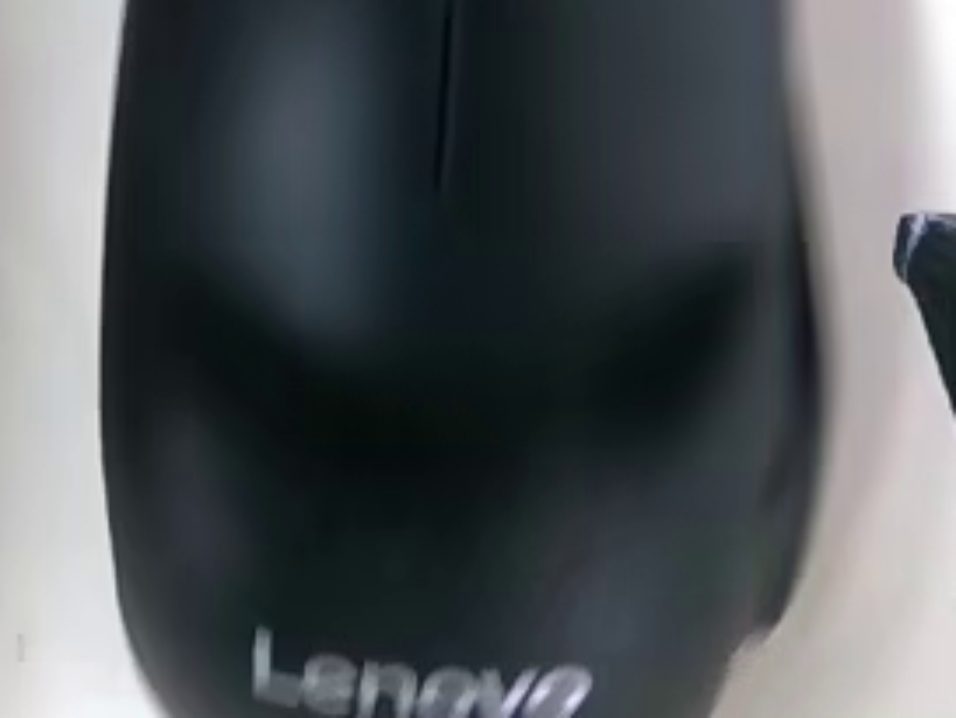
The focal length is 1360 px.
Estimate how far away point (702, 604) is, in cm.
10.4
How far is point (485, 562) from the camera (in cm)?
10.0
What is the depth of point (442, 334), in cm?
10.2
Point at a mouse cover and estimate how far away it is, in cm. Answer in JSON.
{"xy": [463, 225], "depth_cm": 10.4}
